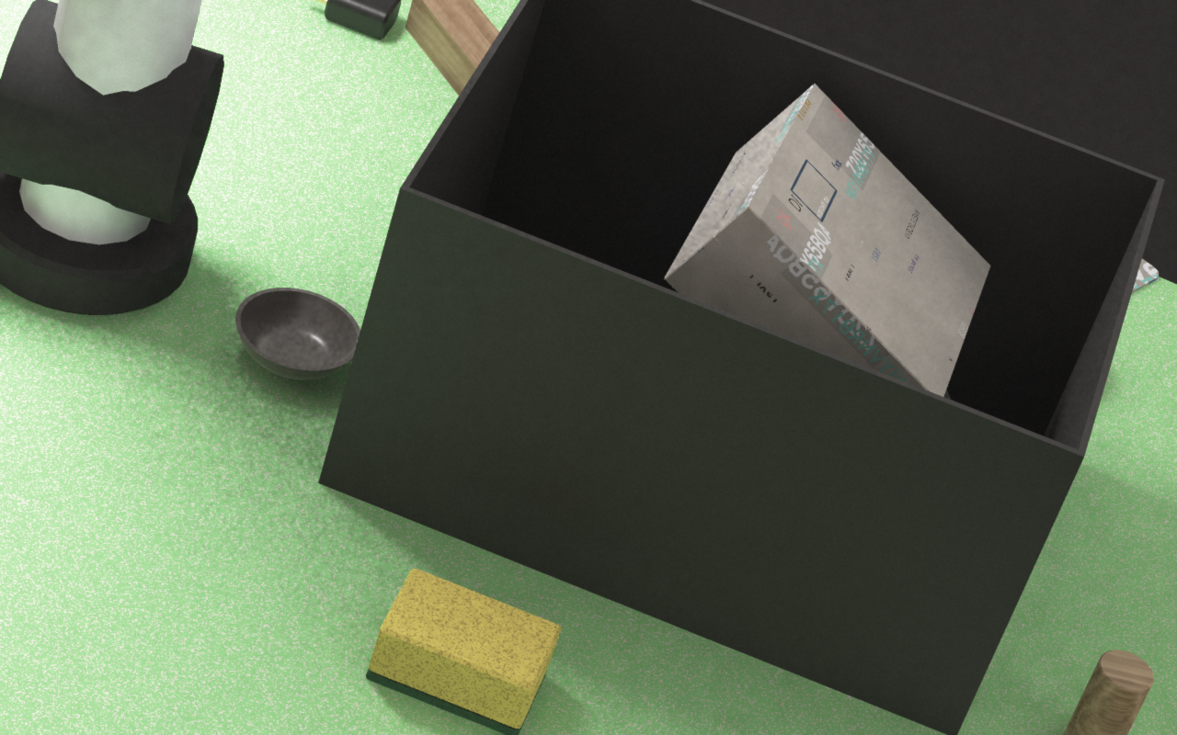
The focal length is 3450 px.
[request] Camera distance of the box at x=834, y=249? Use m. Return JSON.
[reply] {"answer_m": 1.98}
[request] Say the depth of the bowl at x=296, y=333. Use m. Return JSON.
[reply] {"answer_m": 2.12}
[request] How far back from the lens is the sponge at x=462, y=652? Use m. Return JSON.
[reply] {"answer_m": 1.89}
